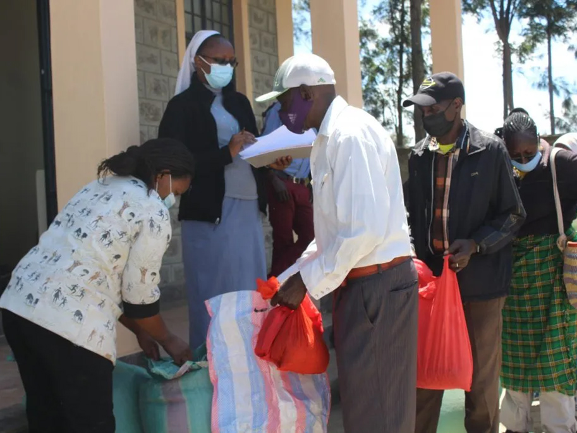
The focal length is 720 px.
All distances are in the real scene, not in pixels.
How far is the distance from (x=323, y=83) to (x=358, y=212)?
1.98 ft

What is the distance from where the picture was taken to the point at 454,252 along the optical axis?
3501 mm

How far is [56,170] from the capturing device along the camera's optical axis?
3.80 meters

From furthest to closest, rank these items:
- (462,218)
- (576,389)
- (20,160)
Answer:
(20,160) → (576,389) → (462,218)

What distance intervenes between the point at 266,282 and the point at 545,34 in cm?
1739

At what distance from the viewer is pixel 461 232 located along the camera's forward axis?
11.9 ft

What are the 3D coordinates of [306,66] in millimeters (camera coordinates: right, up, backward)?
(73, 596, -2851)

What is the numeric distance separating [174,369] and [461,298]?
145 cm

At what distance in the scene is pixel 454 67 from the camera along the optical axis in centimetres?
713

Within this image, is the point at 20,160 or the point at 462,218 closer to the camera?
the point at 462,218

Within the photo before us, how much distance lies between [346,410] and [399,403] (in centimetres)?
22

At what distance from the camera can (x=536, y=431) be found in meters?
4.31

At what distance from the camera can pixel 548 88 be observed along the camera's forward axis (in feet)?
67.0

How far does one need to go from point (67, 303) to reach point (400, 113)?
19439 mm

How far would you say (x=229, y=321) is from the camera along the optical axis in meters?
3.12

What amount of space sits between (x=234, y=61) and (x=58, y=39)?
37.0 inches

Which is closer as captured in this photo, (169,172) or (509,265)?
(169,172)

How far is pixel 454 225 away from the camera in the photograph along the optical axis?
3627 mm

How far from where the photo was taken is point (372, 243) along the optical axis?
2.64 metres

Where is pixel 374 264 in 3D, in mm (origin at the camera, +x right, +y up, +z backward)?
(339, -189, -2830)

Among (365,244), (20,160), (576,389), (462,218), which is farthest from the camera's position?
(20,160)

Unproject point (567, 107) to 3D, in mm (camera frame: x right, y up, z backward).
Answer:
(8042, 3137, -20762)

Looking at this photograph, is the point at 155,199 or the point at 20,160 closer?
the point at 155,199
